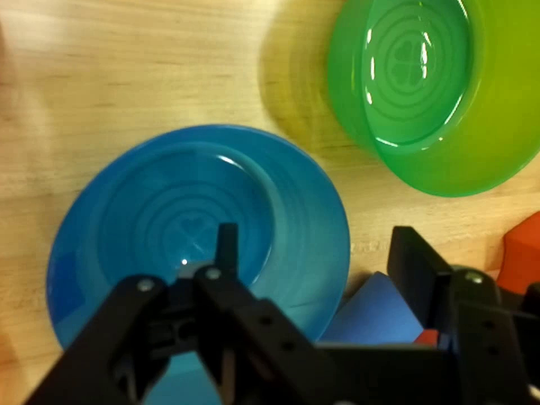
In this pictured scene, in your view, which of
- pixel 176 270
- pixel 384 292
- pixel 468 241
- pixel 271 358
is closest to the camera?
pixel 271 358

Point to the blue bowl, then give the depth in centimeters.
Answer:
[187, 168], 17.3 centimeters

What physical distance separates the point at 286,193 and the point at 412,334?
104 mm

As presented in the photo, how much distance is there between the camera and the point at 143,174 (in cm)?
16.7

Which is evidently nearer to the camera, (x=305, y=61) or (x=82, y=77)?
(x=82, y=77)

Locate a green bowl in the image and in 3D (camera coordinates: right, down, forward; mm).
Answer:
(417,73), at (77, -67, 221)

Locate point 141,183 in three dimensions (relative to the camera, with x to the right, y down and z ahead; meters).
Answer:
(-0.053, -0.008, 0.168)

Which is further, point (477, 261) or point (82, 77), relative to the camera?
point (477, 261)

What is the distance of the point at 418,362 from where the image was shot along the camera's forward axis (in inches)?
3.62

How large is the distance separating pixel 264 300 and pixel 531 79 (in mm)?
191

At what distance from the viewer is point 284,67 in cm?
19.7

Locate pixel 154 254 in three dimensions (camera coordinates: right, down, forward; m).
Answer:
(-0.051, 0.023, 0.180)

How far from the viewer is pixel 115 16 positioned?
16.4 cm

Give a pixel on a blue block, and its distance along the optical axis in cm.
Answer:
(372, 314), 21.9 cm

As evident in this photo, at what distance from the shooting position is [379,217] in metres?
0.242

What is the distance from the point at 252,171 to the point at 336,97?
53mm

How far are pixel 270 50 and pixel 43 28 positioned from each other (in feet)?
0.313

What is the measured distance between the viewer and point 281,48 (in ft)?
0.635

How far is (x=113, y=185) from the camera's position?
162 millimetres

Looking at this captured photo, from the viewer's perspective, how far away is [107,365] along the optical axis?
8.1 centimetres
